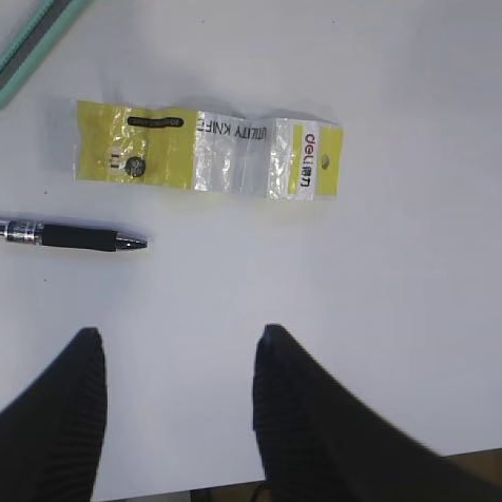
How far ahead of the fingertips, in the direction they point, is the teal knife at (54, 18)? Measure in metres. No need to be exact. 0.18
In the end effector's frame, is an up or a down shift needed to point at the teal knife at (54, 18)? up
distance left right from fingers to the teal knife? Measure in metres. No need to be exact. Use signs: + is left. 0.06
